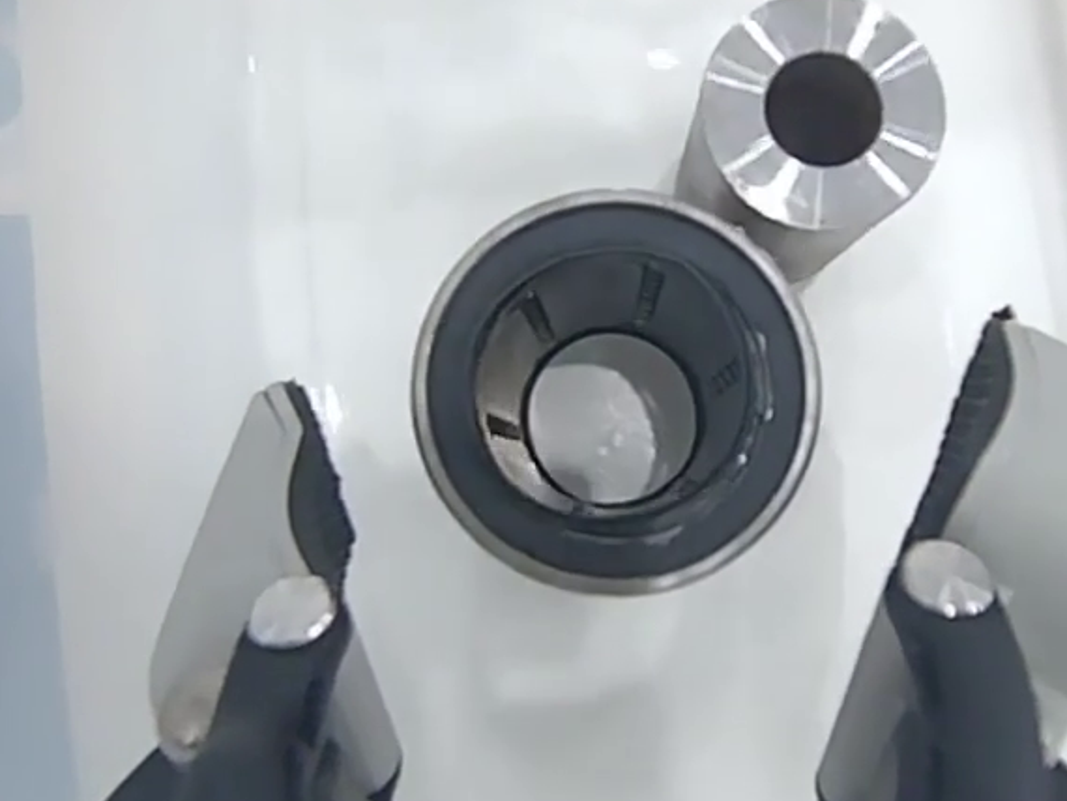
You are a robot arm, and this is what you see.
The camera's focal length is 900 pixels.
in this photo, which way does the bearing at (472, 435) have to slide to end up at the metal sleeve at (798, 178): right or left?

right

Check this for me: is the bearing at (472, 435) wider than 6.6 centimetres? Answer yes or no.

No

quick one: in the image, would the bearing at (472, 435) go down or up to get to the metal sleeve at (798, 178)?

up

